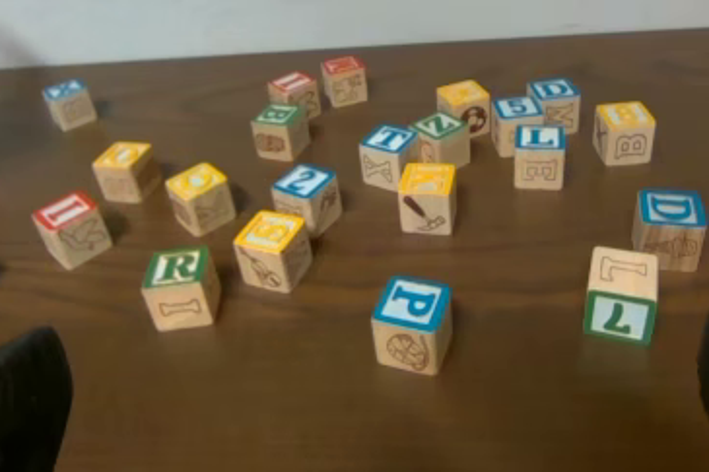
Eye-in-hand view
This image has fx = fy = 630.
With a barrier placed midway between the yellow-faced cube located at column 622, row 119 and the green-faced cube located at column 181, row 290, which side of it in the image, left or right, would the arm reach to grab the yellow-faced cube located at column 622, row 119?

Right

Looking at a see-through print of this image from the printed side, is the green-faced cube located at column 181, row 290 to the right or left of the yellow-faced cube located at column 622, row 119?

Left

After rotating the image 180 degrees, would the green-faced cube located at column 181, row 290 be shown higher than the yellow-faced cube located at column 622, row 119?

Yes

